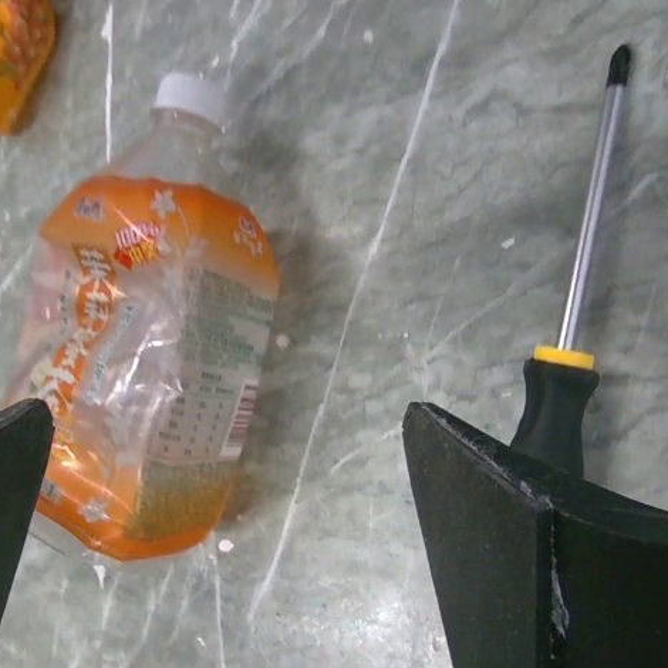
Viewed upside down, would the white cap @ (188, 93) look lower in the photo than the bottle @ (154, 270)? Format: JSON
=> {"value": "yes"}
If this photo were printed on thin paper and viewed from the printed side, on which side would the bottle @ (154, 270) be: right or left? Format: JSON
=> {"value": "left"}
